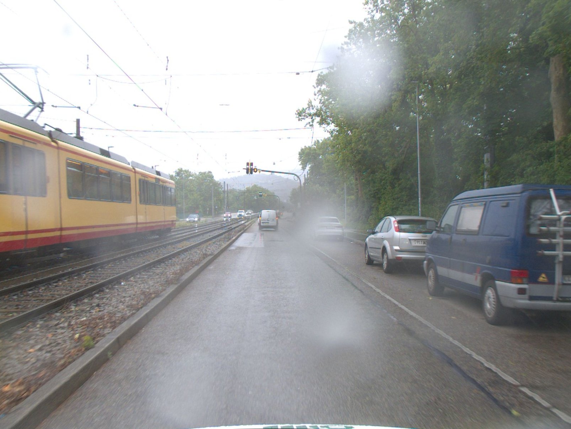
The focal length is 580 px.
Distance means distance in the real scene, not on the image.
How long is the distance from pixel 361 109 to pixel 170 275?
95.5ft

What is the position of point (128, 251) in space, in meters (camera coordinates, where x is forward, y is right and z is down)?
(22.58, -6.16, 1.37)

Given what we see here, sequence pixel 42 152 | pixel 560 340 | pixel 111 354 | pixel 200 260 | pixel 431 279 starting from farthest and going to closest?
pixel 200 260 > pixel 42 152 > pixel 431 279 > pixel 560 340 > pixel 111 354

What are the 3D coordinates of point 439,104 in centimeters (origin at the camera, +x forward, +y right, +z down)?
(3484, 928, -630)

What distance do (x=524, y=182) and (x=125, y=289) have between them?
24.2ft

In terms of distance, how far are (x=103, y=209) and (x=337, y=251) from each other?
943 cm

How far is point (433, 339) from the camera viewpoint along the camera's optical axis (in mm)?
7261

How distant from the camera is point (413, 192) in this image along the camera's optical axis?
39.7 metres

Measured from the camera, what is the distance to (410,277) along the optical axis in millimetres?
14320

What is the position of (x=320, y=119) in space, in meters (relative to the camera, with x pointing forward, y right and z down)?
(58.90, 3.56, -9.21)

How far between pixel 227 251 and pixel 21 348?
1669cm

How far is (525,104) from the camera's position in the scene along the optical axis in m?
21.6

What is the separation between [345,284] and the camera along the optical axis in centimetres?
1268

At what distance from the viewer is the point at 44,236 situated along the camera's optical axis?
15.1m

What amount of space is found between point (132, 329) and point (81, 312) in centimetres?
200

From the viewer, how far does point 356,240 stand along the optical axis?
32.7 meters

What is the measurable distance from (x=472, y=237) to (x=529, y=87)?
14.5 m

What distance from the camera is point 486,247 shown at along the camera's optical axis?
323 inches

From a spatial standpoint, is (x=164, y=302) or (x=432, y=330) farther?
(x=164, y=302)

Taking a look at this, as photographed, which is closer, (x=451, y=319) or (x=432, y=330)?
(x=432, y=330)

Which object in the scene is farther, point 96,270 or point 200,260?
point 200,260

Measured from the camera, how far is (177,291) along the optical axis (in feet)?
34.9

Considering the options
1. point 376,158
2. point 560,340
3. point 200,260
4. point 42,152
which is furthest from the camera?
point 376,158
